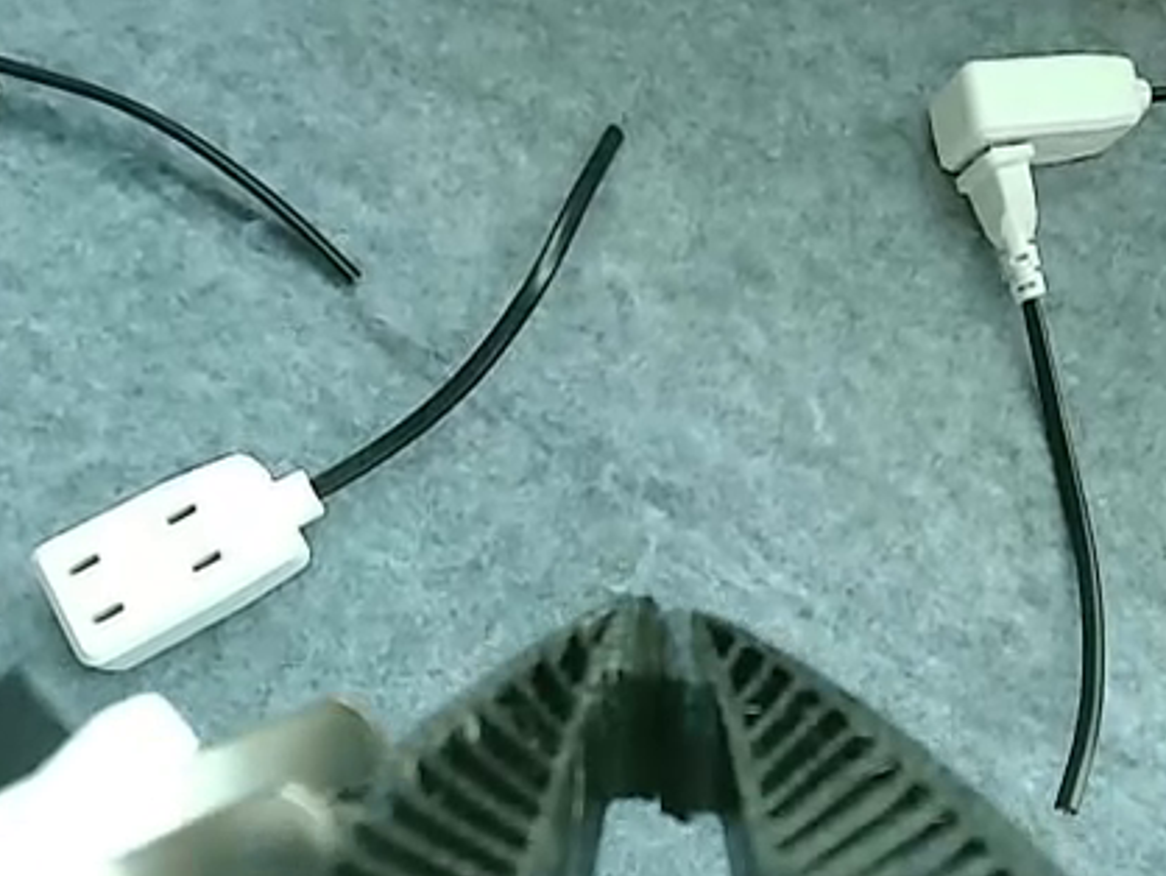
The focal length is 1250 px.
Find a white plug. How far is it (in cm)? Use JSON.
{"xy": [185, 553], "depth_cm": 27.2}
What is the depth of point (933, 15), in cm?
35.8
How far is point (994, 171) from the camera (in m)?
0.320
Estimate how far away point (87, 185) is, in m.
0.313
